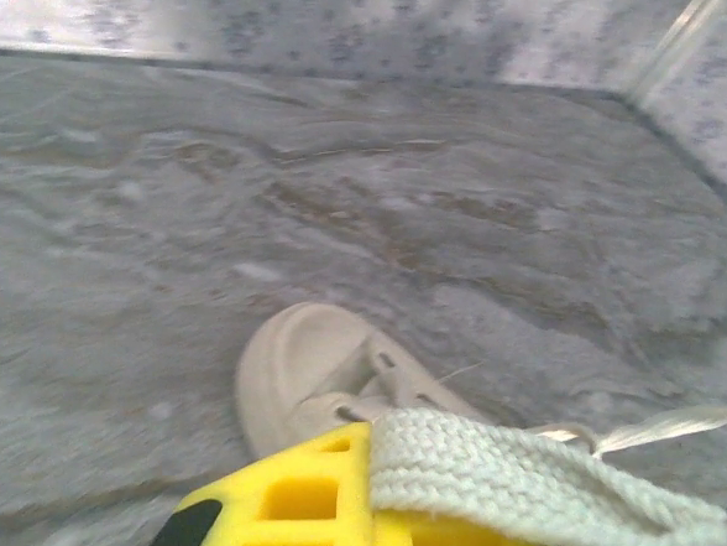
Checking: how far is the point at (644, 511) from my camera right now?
5.9 centimeters.

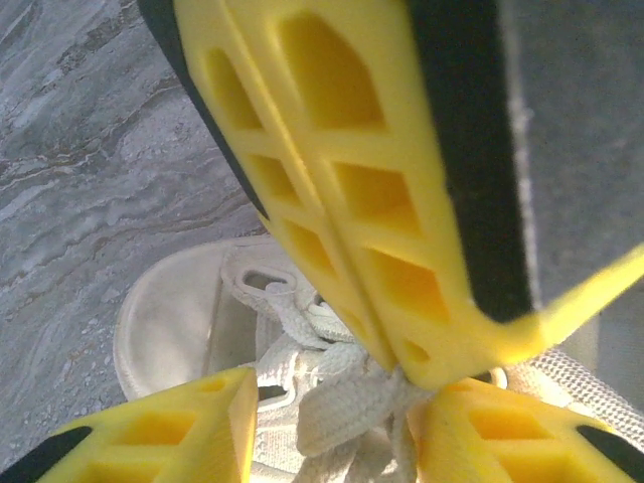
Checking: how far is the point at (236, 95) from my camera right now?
5.1 centimeters.

